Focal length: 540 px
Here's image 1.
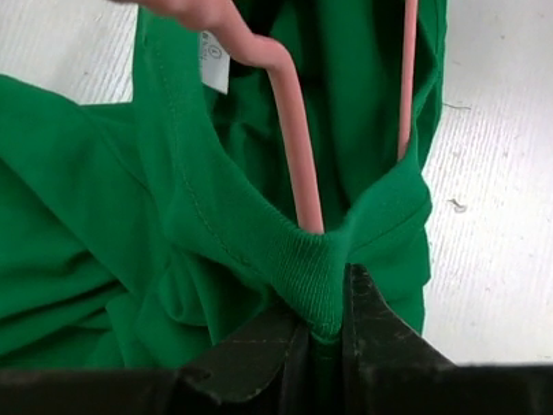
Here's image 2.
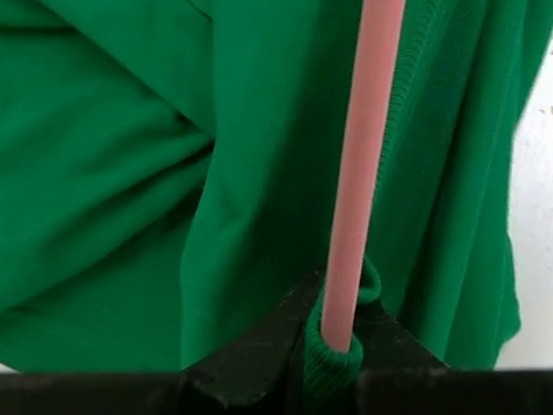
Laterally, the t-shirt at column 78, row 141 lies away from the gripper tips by 107 mm left.
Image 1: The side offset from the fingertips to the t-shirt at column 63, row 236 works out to 115 mm left.
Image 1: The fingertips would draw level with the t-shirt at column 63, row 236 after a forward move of 52 mm.
